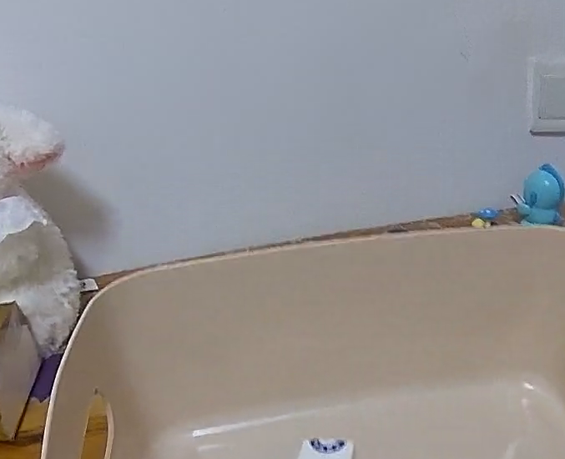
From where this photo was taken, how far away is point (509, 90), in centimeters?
65.9 centimeters
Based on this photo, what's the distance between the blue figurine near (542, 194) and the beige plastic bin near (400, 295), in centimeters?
33.0 centimeters
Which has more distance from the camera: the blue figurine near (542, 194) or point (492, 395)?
the blue figurine near (542, 194)
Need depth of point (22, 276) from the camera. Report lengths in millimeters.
474 millimeters
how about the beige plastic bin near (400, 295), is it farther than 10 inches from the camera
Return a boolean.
true
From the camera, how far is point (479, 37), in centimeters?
62.8 centimeters
